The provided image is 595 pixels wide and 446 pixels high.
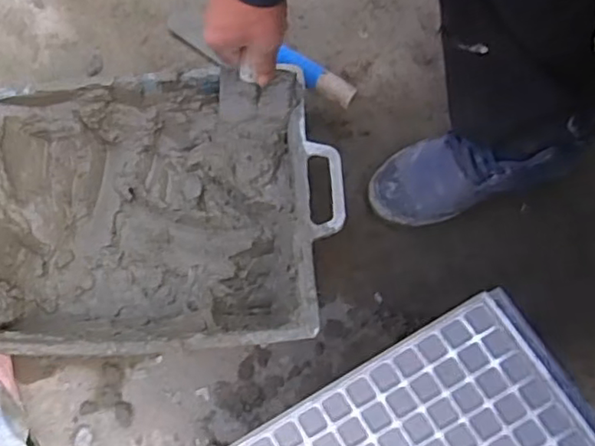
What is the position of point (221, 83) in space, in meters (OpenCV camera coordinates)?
(-0.090, -0.166, 0.698)

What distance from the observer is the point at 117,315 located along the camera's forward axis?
716 millimetres

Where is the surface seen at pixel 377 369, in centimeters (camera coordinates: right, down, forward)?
(7.2, 13.6, 56.7)

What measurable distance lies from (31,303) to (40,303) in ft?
0.037

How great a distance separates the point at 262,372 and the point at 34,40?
59.3cm

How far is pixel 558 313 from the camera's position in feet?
2.371

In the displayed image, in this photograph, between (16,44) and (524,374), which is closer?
(524,374)

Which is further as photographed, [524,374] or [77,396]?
[77,396]

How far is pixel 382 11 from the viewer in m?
0.868

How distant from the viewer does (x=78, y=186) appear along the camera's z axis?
750 mm

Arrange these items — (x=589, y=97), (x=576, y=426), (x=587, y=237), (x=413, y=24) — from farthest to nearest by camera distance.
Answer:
1. (x=413, y=24)
2. (x=587, y=237)
3. (x=589, y=97)
4. (x=576, y=426)

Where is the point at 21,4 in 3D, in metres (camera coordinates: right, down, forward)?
(-0.426, -0.340, 0.874)

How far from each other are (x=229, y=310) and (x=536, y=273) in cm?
36.7

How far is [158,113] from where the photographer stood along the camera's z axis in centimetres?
74.1

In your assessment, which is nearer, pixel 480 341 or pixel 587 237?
pixel 480 341

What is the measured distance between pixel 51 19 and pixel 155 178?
1.090 ft

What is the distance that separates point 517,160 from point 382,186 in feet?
0.479

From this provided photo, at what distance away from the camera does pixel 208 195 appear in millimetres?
734

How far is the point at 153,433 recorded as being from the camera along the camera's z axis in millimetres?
685

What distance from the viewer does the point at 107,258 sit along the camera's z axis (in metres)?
0.735

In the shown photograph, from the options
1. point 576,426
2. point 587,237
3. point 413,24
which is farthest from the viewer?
point 413,24

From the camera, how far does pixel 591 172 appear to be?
806 mm

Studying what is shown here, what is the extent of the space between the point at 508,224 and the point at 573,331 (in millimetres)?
144
